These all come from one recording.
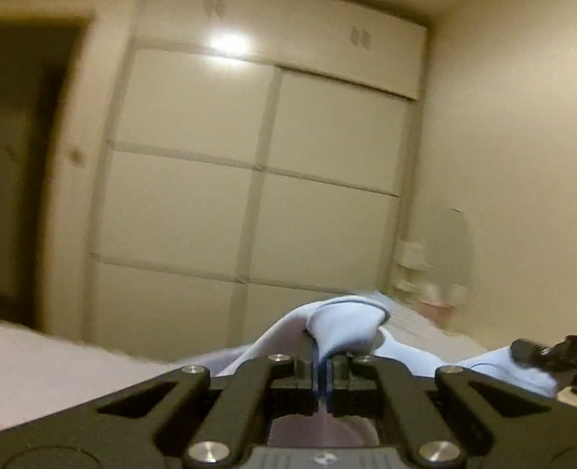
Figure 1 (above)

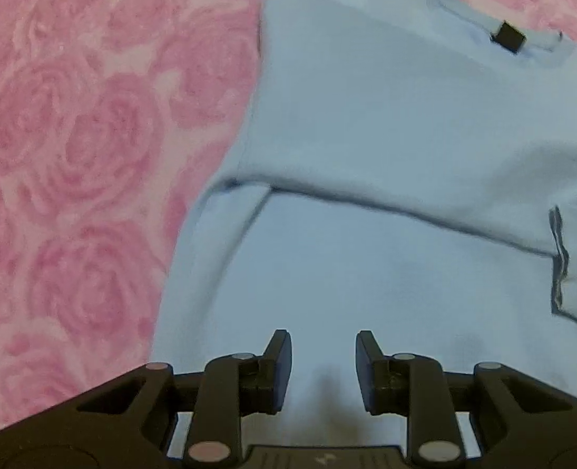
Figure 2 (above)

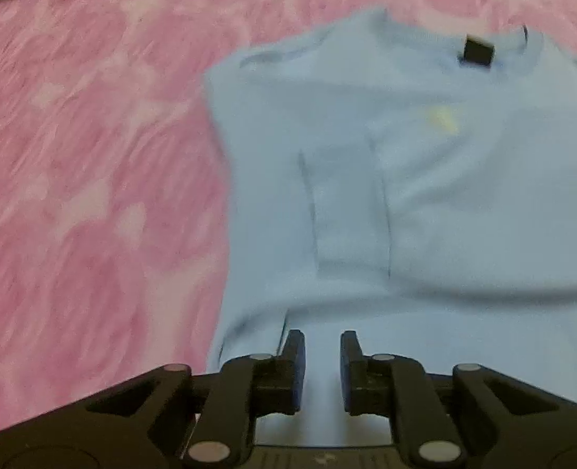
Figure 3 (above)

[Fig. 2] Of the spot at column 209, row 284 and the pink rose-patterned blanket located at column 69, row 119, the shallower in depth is the spot at column 209, row 284.
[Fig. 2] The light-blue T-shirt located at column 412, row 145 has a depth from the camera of 29 cm.
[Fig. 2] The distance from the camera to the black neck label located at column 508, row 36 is 31 cm.
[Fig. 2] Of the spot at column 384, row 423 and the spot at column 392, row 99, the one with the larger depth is the spot at column 392, row 99.
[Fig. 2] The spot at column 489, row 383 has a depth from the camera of 8 cm.
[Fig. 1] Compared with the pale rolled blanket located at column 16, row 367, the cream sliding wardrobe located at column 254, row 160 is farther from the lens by 117 cm.
